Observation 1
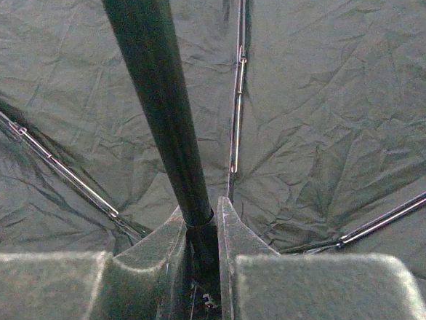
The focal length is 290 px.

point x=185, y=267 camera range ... 9cm
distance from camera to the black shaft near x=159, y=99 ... 6cm
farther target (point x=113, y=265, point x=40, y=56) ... point x=40, y=56
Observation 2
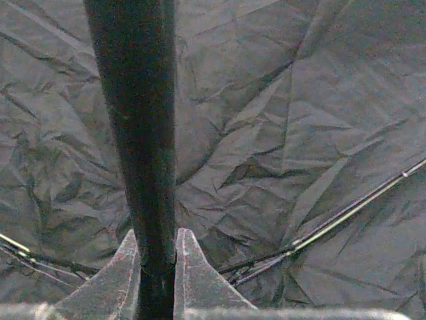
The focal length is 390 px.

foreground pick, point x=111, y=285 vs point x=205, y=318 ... point x=205, y=318
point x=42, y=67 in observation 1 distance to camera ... 37cm
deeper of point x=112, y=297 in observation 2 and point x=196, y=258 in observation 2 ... point x=196, y=258 in observation 2
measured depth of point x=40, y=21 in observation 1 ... 38cm
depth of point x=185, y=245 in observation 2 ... 12cm
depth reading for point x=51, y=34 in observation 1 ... 38cm
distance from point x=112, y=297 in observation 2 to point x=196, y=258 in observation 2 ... 3cm
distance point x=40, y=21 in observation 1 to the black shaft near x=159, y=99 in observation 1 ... 42cm
